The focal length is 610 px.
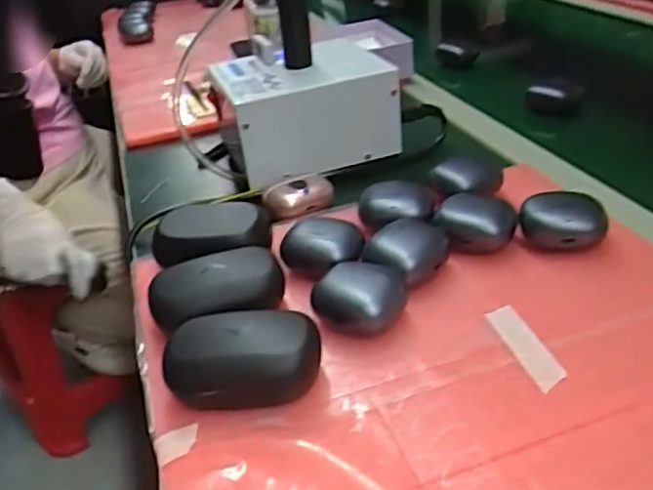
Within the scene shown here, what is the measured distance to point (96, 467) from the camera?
1.19 meters

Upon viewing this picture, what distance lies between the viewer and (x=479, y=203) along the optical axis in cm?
44.3

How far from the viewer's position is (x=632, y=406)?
1.027ft

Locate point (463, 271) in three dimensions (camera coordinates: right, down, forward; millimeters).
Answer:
(94, 18, 422)

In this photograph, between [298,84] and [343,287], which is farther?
[298,84]

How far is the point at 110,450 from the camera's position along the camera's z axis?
3.916ft

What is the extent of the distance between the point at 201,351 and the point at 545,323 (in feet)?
0.67

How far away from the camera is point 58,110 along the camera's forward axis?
3.486 feet

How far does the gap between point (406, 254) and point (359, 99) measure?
19.2cm

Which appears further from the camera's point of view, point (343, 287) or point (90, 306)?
point (90, 306)

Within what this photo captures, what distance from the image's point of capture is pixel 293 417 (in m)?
0.33

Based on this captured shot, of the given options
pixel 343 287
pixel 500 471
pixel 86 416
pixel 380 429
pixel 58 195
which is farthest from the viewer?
pixel 86 416

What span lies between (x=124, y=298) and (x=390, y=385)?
0.81 metres

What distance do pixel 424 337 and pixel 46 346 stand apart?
985 mm

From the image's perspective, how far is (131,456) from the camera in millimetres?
1182

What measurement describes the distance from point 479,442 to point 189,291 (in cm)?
19.5

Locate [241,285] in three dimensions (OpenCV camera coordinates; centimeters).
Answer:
(-5.4, 2.6, 38.9)

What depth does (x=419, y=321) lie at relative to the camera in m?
0.39

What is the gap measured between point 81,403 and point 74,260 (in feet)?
2.09

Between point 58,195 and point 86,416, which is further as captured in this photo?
point 86,416

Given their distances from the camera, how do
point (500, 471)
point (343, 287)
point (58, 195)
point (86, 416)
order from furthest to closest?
point (86, 416), point (58, 195), point (343, 287), point (500, 471)

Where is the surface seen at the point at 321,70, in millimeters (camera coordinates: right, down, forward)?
(-4, -157, 554)

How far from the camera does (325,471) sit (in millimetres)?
300
